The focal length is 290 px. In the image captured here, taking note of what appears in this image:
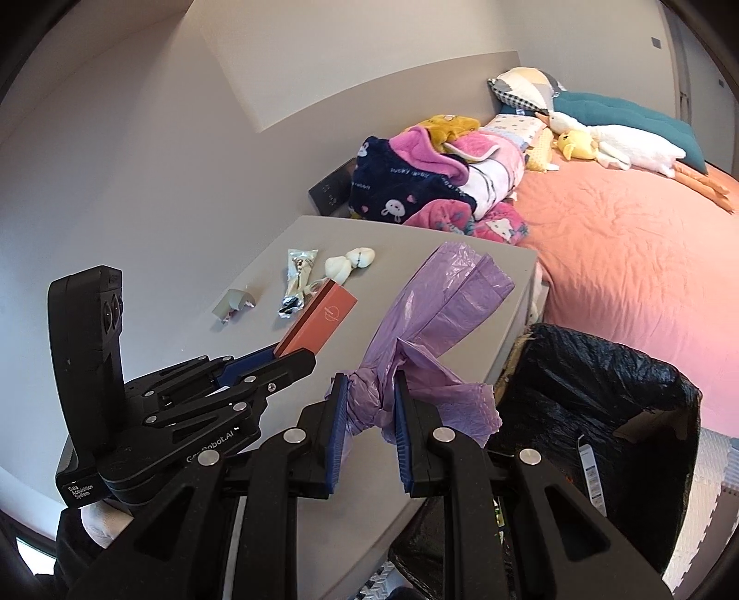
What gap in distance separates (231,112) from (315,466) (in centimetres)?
59.3

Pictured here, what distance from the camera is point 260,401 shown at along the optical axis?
12.9 cm

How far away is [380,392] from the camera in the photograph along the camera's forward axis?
117mm

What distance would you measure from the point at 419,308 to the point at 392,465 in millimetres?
169

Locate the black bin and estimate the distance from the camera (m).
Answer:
[599, 397], 0.321 m

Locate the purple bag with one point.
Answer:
[432,318]

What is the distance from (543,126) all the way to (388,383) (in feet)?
5.22

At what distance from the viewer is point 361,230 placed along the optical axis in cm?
47.0

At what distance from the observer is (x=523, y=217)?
0.75 meters

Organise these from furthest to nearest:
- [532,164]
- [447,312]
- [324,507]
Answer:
[532,164] → [324,507] → [447,312]

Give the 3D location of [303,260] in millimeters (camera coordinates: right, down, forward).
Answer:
(-107, -81, 437)

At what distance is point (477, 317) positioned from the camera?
0.12 meters

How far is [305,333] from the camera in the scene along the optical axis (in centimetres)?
18.0

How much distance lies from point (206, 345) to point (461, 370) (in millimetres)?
409

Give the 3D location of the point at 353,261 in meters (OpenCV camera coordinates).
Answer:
(-0.025, -0.070, 0.391)

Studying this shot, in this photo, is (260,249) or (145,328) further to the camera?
(260,249)

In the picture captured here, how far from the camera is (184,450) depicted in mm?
84

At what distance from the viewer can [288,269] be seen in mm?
476

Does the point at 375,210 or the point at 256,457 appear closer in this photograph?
the point at 256,457
